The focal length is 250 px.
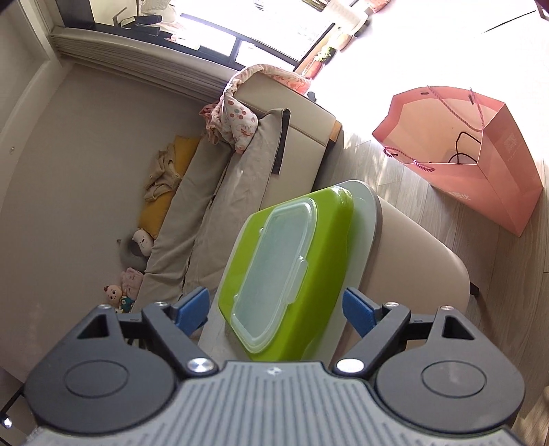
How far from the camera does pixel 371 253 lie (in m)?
0.210

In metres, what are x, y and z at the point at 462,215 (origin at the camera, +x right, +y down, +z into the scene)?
(0.441, -0.035, 0.482)

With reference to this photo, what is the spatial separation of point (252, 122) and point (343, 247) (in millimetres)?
1059

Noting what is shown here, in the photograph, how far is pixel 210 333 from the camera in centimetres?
57.6

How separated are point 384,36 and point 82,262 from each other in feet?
8.973

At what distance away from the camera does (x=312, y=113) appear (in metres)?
1.241

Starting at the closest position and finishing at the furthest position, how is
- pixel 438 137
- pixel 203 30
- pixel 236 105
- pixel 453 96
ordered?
pixel 453 96
pixel 438 137
pixel 236 105
pixel 203 30

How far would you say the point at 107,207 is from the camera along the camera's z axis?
1.590m

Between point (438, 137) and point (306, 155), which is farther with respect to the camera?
point (306, 155)

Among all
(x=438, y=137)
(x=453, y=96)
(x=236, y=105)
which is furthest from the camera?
(x=236, y=105)

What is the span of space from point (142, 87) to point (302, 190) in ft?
5.319

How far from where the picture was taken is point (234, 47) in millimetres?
2818

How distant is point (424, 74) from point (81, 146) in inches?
88.87

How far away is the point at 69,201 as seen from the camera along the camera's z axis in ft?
4.823

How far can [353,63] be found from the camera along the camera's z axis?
1590 mm

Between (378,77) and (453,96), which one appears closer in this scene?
(453,96)

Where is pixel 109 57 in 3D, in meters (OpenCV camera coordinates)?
(-1.182, -1.238, 1.224)

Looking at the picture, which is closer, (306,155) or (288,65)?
(306,155)

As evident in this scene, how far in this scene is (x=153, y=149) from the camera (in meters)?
1.702

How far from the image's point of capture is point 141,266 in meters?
1.612

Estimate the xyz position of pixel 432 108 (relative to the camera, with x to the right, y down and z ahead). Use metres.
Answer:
(0.341, -0.263, 0.429)

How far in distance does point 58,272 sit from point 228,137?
165.7 cm

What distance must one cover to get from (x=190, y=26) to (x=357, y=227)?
146.85 inches
